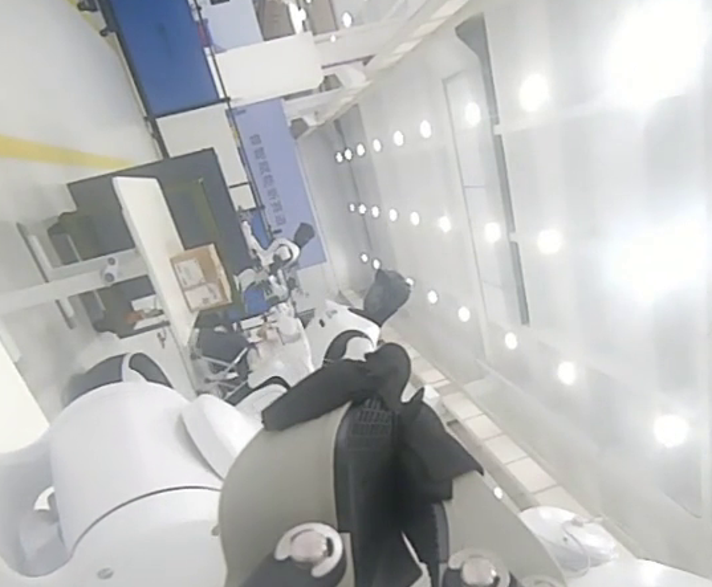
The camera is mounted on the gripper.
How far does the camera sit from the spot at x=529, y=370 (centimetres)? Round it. approximately 929 centimetres
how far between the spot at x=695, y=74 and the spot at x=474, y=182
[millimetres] approximately 3222 millimetres
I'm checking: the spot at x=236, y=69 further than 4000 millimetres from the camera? yes
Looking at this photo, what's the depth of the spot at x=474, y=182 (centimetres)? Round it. approximately 951 centimetres
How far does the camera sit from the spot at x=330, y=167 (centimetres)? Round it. approximately 943 centimetres
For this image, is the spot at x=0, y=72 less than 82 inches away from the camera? no
